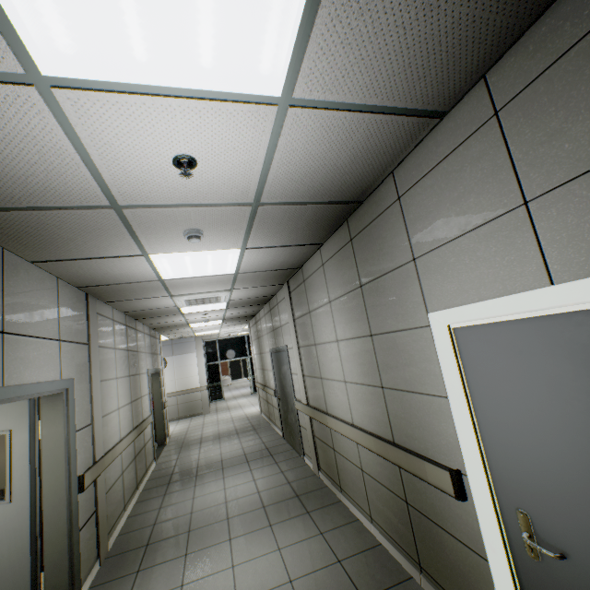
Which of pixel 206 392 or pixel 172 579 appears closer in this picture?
pixel 172 579

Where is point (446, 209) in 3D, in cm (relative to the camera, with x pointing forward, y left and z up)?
(183, -94, 53)

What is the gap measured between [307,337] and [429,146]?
3.29 meters

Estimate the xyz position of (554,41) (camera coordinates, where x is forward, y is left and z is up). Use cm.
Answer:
(121, -107, 104)

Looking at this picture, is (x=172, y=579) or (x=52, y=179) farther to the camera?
(x=172, y=579)

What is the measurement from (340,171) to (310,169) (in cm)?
24

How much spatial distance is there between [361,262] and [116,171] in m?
2.07

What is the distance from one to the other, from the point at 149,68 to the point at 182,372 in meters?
12.8

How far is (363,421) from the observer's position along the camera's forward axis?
10.4ft

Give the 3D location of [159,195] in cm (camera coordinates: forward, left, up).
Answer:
(204, 94, 69)

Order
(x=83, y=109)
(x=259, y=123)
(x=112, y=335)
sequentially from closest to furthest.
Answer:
(x=83, y=109), (x=259, y=123), (x=112, y=335)

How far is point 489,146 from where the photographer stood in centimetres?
153

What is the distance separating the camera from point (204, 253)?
129 inches

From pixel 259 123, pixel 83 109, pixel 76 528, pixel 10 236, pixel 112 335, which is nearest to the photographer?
pixel 83 109

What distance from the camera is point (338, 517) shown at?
11.9ft

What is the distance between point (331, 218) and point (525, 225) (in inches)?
68.4

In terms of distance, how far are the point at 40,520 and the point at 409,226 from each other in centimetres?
433

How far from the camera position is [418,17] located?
115 centimetres

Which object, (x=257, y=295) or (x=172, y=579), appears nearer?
(x=172, y=579)

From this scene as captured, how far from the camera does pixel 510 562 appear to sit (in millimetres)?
1663

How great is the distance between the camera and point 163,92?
1.30 meters

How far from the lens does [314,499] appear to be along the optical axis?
414 cm

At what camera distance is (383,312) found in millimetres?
2604
